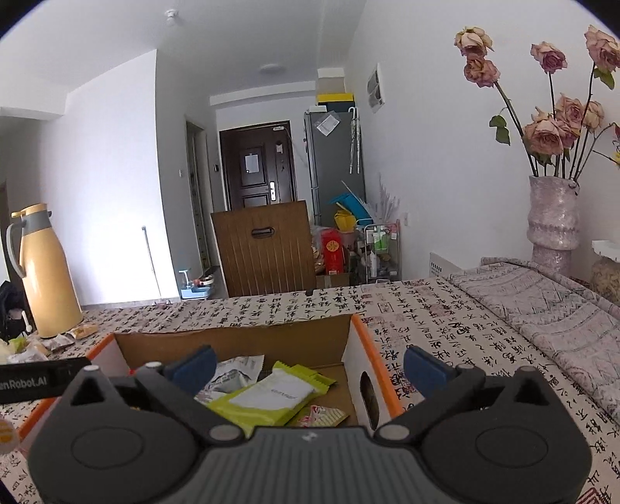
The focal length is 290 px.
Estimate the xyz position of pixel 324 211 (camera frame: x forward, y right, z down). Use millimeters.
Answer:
(2958, 139, -720)

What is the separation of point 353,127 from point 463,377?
10.175 feet

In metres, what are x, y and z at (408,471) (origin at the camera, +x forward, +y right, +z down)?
(0.043, 0.018, 0.036)

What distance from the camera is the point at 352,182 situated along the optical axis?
2.89 meters

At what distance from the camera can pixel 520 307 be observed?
0.41m

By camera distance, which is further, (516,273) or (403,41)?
(403,41)

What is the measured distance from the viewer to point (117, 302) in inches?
105.75

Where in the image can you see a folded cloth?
(562, 310)

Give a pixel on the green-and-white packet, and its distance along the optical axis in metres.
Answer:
(271, 395), 0.226 metres

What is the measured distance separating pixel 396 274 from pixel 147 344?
192.9 cm

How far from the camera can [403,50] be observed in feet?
3.95

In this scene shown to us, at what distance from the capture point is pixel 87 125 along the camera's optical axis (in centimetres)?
205.5

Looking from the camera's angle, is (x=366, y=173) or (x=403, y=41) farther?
(x=366, y=173)

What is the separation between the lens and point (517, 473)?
0.115 ft

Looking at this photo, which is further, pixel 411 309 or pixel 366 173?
pixel 366 173

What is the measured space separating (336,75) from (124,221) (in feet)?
10.06

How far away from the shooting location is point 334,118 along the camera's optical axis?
2.66 m

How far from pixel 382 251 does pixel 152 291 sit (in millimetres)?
2285

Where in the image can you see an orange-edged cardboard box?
(240,334)

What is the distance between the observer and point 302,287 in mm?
1210
